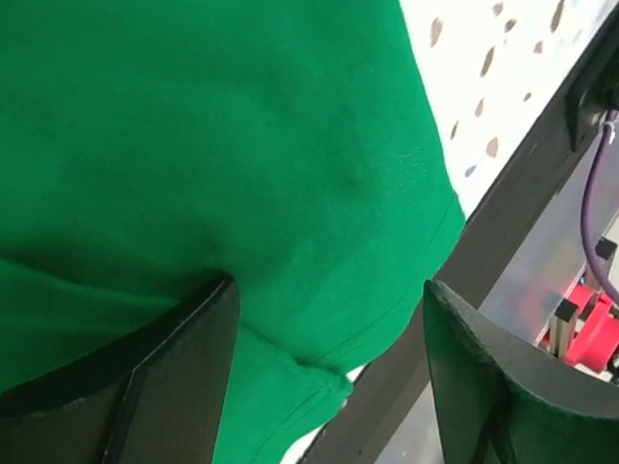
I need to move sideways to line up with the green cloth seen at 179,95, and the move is 30 millimeters left.
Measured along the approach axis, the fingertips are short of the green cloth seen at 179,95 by 10 millimeters.
